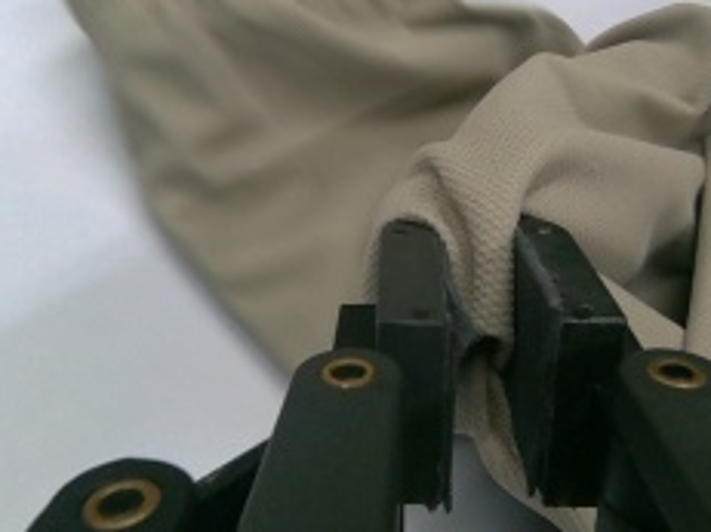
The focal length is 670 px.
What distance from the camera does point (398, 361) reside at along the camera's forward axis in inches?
3.24

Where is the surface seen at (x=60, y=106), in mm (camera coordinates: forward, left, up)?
(206, 88, 48)

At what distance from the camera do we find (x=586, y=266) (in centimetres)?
9.0

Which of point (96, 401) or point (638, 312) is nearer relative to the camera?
point (638, 312)

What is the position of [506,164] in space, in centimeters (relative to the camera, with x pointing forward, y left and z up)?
(11.6, -2.7, 1.8)

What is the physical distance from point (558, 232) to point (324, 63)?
0.393 feet

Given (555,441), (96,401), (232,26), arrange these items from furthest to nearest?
(232,26)
(96,401)
(555,441)

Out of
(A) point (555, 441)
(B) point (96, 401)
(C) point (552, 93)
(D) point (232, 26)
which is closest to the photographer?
(A) point (555, 441)

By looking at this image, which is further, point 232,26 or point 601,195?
point 232,26

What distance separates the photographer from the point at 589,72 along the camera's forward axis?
0.514ft

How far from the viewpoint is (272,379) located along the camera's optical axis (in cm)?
17.7

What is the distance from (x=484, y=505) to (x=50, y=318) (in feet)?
0.397

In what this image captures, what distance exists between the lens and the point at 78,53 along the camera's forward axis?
0.218 meters

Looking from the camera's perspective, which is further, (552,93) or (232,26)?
(232,26)

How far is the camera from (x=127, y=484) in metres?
0.063

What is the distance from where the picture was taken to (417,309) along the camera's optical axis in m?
0.084

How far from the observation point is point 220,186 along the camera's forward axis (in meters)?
0.186

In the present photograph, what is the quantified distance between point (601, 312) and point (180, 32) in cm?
15.0

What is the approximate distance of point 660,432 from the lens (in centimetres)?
6.3

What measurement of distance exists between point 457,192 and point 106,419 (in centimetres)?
10.7

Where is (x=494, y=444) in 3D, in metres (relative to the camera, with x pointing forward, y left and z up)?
(0.103, -0.022, -0.028)

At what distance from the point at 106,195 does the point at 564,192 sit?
131 millimetres
